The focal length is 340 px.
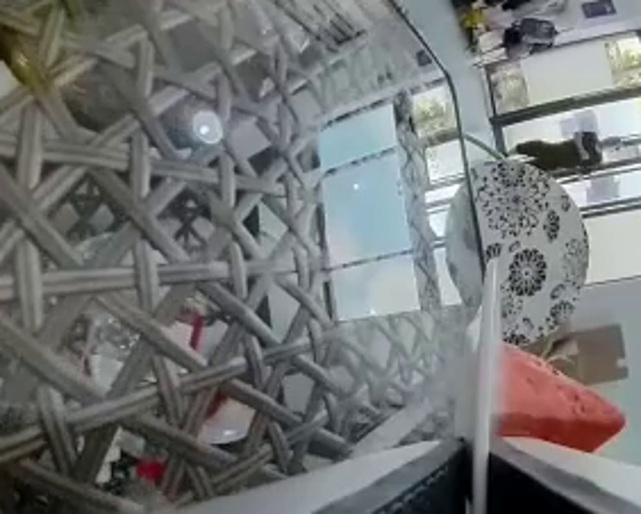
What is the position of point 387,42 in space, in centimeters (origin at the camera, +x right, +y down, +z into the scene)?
(5.2, -21.7, 31.8)

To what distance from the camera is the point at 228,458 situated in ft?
0.448

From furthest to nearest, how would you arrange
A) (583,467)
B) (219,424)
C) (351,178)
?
(351,178) > (219,424) > (583,467)

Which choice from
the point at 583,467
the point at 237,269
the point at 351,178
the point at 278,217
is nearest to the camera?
the point at 583,467

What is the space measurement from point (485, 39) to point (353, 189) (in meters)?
4.459

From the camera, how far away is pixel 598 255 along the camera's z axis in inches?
117.46

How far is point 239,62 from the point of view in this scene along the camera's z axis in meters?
0.179

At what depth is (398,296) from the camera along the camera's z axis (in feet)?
0.867

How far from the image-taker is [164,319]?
13.4cm

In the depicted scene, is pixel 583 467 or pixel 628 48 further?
pixel 628 48

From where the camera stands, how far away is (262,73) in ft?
0.627

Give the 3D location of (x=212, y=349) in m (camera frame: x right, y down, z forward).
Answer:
(-0.045, 0.036, 0.146)

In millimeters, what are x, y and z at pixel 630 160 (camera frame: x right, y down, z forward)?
(3427, -1234, 2778)

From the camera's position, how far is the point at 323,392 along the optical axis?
0.608ft

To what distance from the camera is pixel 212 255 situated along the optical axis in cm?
15.5

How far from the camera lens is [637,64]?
266.0 centimetres

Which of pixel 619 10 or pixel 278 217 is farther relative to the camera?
pixel 619 10

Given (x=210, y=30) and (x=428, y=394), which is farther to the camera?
(x=428, y=394)

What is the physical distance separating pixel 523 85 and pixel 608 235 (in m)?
2.242

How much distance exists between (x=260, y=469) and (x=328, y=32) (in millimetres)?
277

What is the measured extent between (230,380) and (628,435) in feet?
14.567

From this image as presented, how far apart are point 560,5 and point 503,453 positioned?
4931mm

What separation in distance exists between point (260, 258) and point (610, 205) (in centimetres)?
428.3
